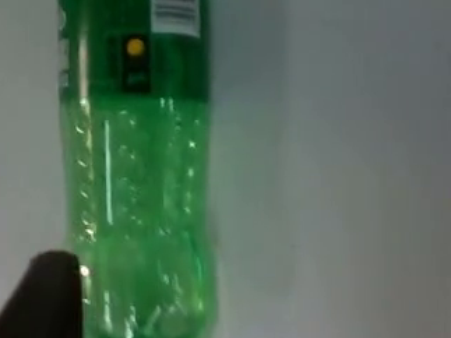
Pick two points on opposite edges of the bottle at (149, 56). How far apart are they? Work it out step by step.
Physical span ~ 6.0 cm
Opposite edges: (60, 59), (208, 55)
Apparent span = sqrt((208 - 60)**2 + (59 - 55)**2) = 148 px
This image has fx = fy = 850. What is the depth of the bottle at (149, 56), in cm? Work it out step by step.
Distance from the camera = focal length * physical span / apparent span = 850 * 6.0 / 148 = 34.5 cm
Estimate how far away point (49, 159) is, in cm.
38.5
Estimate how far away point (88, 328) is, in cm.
32.8
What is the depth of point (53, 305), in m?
0.098
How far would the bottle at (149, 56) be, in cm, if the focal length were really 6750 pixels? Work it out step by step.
Distance from the camera = focal length * physical span / apparent span = 6750 * 6.0 / 148 = 273.6 cm
